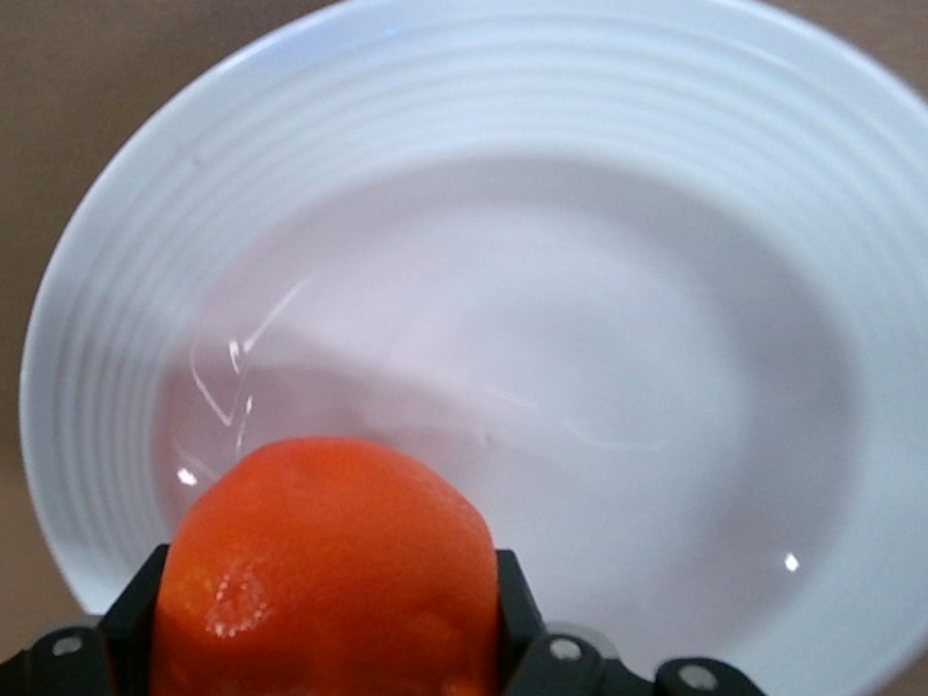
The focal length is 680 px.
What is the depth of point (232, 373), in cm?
16.9
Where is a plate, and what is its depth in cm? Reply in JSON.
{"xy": [577, 234], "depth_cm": 14.9}
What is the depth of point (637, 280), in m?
0.153
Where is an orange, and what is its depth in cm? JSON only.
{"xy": [327, 609], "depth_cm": 11.5}
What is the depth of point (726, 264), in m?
0.150
